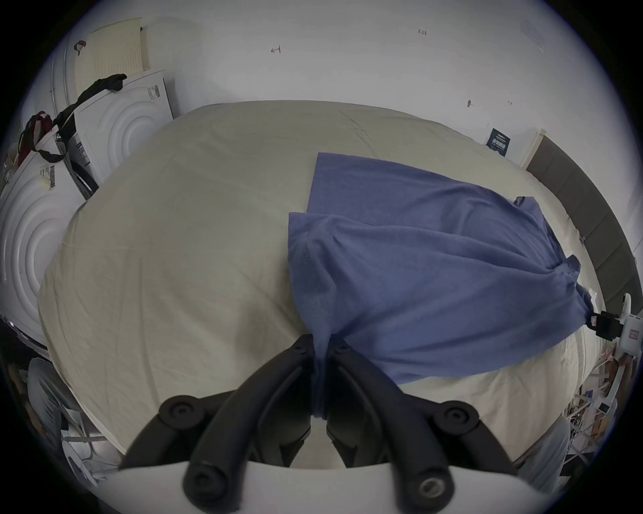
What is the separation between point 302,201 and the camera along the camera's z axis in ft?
0.752

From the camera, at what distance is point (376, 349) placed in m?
0.137

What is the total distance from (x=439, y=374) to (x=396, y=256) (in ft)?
0.401

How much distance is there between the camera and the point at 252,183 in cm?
24.8

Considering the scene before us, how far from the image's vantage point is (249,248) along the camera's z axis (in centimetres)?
18.8

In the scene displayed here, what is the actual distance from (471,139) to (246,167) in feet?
3.272

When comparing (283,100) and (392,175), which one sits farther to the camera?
(283,100)

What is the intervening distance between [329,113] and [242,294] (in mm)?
583

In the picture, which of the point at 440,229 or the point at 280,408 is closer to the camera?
the point at 280,408

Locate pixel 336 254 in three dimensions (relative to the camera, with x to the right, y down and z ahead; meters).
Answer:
(0.013, -0.003, 0.172)

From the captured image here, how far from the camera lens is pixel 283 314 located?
15.4 cm

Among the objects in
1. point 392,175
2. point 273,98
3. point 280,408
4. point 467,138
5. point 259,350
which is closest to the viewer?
point 280,408

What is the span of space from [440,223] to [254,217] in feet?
0.788

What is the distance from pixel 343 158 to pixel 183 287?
28.9 centimetres

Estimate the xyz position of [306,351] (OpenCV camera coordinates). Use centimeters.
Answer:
(-0.8, 4.9, 9.2)

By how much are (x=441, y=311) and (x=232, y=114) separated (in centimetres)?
77.6

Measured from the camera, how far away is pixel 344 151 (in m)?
0.317

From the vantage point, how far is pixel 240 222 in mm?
207

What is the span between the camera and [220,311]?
0.495 feet

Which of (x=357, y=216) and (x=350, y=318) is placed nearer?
(x=350, y=318)

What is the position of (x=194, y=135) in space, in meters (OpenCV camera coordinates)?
(-0.363, -0.351, 0.386)

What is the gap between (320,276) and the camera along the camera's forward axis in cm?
16.0

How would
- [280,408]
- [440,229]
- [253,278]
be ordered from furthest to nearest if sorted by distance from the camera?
[440,229]
[253,278]
[280,408]
